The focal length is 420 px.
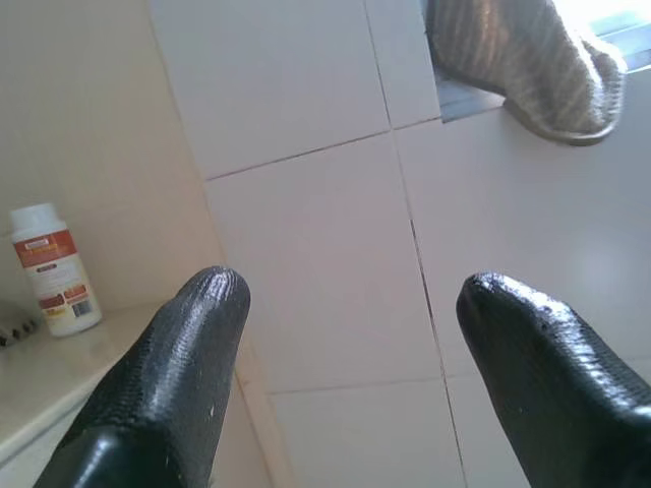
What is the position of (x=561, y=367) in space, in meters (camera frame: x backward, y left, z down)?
(-0.063, -0.036, 0.019)

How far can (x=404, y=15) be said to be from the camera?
0.326 metres

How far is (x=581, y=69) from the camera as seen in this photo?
28.0cm

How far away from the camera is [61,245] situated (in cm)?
43.9

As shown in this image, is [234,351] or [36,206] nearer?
[234,351]

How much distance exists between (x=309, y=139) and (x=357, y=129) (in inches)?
1.77

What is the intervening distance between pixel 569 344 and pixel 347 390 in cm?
42.2

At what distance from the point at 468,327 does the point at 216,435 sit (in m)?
0.059

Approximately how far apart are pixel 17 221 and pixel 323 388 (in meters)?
0.361

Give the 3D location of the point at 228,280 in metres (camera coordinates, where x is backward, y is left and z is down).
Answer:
(-0.090, 0.022, 0.008)

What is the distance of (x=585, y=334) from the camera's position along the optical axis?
0.067m

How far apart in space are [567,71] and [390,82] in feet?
0.423

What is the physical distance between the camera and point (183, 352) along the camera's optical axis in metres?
0.065

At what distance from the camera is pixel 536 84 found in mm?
302

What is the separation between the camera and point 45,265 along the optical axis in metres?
0.424

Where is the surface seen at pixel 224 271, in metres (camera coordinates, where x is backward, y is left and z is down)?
(-0.092, 0.023, 0.006)

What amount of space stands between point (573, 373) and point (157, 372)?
0.062 metres

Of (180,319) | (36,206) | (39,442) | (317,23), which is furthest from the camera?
(36,206)

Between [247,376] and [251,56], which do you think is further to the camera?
[247,376]

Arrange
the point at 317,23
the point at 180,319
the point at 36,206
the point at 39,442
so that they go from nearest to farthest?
the point at 180,319, the point at 39,442, the point at 317,23, the point at 36,206

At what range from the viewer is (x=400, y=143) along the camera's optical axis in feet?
1.172

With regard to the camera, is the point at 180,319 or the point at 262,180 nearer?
the point at 180,319

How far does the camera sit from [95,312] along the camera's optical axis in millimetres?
454
